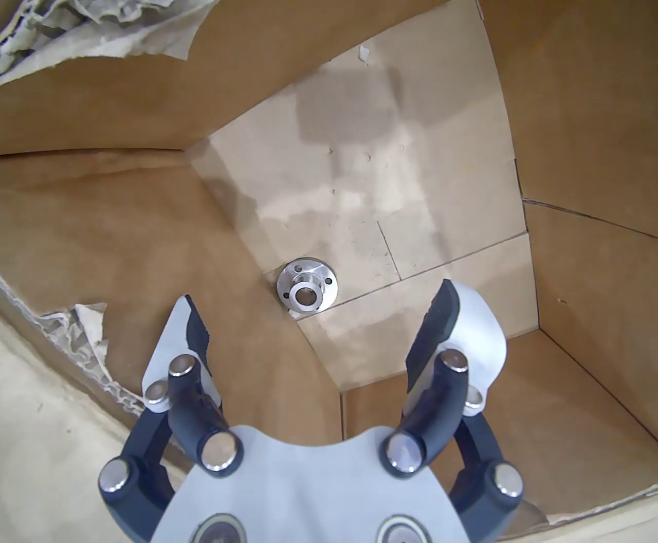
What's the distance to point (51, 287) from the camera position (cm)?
7.8

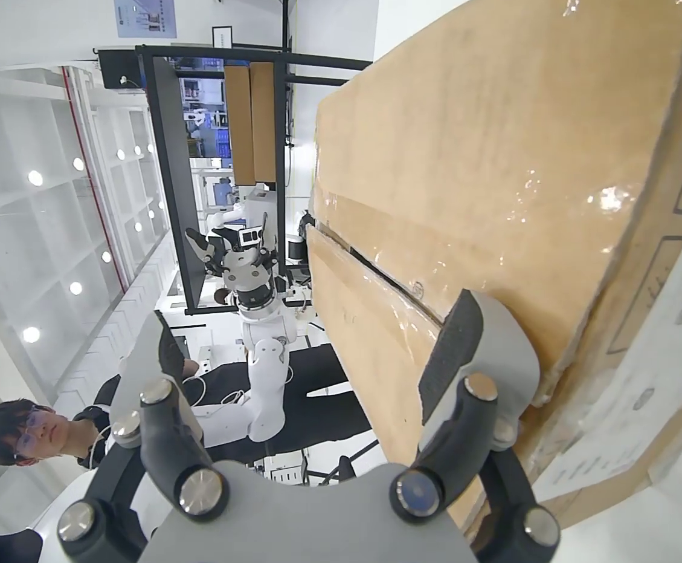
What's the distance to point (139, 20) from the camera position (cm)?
247.7

